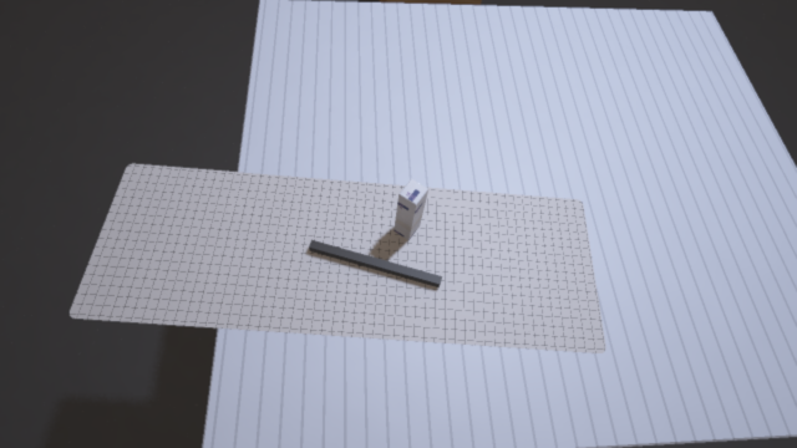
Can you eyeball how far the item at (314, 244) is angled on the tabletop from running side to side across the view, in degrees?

15

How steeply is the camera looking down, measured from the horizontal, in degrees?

62

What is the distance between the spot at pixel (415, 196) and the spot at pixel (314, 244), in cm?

14.1

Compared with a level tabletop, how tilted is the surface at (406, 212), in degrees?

90

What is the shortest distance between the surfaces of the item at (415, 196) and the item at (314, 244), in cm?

3.9

